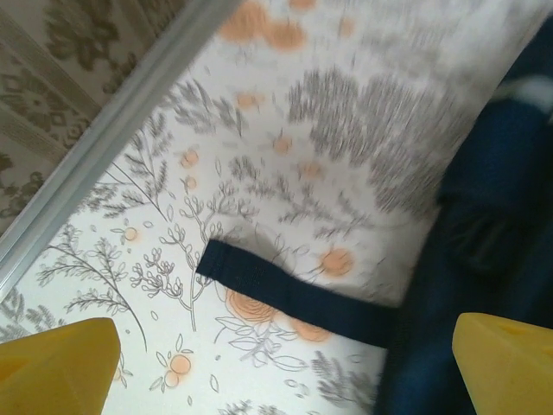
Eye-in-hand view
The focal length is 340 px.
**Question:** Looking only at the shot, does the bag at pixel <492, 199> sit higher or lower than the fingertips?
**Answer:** higher

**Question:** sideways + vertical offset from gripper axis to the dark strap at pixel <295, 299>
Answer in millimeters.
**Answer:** right 8 mm, down 75 mm

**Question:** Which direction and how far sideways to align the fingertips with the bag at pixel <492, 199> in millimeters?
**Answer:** right 114 mm

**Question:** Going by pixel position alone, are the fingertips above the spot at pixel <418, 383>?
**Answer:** yes

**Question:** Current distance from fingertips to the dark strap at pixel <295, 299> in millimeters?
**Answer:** 125 mm

